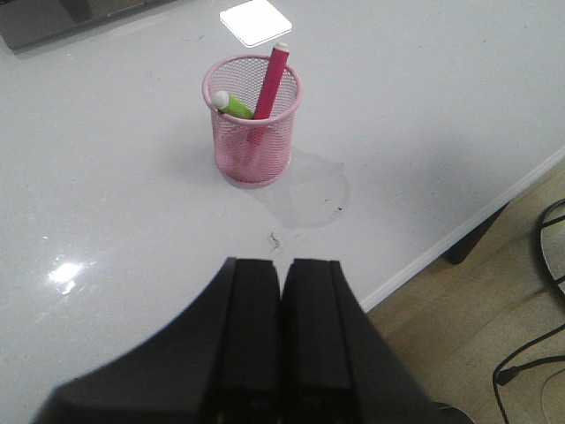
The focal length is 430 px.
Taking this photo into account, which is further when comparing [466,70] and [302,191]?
[466,70]

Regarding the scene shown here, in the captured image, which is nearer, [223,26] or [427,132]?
[427,132]

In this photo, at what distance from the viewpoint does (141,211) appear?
420mm

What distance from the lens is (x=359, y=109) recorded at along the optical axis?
50.9 centimetres

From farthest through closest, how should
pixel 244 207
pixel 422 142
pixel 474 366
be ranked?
pixel 474 366 → pixel 422 142 → pixel 244 207

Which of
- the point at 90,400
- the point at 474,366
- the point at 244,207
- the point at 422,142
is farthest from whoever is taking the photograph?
the point at 474,366

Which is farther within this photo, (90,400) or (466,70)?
(466,70)

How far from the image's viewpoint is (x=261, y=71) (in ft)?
1.367

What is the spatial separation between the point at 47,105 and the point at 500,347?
1131mm

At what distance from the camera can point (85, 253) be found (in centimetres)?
39.3

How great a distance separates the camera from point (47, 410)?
60 mm

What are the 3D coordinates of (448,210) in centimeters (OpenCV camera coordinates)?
(16.5, 1.8, 43.6)

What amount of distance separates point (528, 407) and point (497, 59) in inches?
34.51

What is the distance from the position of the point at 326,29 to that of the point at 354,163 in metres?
0.227

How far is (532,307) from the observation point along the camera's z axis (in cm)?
116.6

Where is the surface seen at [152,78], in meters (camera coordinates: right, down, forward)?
(-0.157, -0.137, 0.521)

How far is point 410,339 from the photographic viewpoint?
1.105 meters

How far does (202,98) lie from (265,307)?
44.4cm

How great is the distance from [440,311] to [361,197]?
0.843 metres

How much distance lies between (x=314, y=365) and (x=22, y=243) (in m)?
0.402

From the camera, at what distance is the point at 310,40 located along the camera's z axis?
575mm

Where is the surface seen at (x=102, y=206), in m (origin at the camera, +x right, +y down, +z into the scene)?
(-0.174, 0.013, 0.421)

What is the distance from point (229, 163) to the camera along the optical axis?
42.2cm
